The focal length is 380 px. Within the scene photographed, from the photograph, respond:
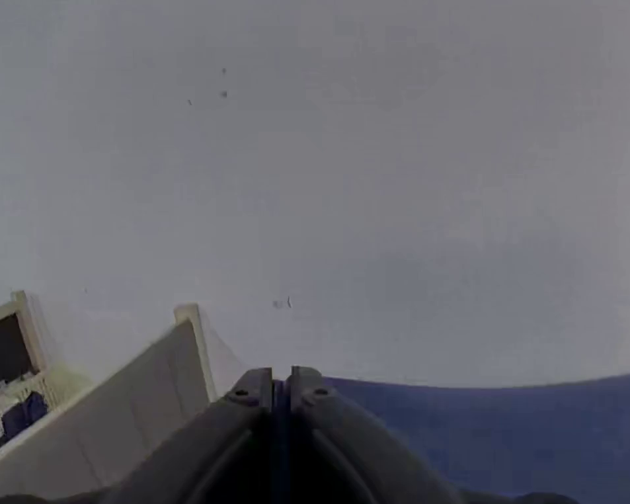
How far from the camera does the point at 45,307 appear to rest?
1.222 metres

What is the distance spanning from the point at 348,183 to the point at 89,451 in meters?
0.809

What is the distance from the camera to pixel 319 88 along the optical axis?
811 millimetres

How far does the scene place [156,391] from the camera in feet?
2.723

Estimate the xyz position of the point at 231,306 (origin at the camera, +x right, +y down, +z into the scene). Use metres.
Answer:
(-0.230, 0.154, 1.020)

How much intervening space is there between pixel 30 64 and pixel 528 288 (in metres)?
1.718

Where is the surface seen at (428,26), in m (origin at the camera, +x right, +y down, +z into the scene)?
(0.264, -0.494, 0.716)

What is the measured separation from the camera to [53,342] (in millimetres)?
1264

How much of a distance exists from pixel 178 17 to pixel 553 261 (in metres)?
1.139

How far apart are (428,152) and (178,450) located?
0.827m

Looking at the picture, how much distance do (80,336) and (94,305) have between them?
0.186m

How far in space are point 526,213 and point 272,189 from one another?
0.612 m

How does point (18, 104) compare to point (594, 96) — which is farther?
point (18, 104)

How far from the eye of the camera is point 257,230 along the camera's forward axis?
0.940 meters

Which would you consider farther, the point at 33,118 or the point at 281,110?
the point at 33,118

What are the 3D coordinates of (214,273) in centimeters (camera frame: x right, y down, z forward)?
(-27.3, 6.1, 100.2)

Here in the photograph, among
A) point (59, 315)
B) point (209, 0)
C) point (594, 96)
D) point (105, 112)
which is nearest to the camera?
point (594, 96)

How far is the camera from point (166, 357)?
0.892m

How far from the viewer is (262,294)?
38.90 inches

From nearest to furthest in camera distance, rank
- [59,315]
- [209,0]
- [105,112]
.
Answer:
1. [209,0]
2. [105,112]
3. [59,315]

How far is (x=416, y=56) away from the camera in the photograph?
0.744 metres

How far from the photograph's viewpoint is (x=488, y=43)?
2.286ft

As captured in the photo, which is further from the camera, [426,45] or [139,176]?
[139,176]
